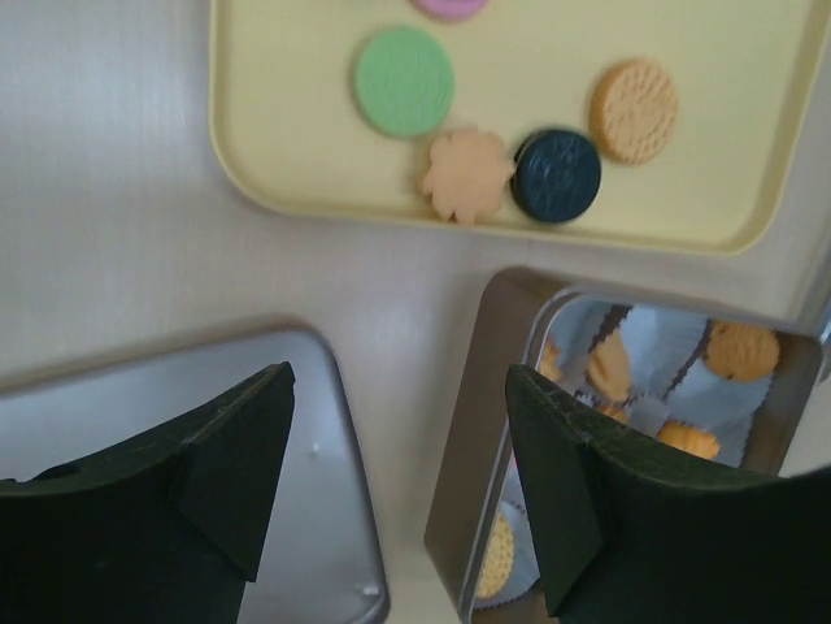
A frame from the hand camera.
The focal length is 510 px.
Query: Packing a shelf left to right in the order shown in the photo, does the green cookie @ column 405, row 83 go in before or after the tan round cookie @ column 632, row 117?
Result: Before.
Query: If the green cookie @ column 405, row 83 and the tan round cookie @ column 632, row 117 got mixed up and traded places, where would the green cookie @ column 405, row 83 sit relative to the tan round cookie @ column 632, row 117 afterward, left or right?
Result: Right.
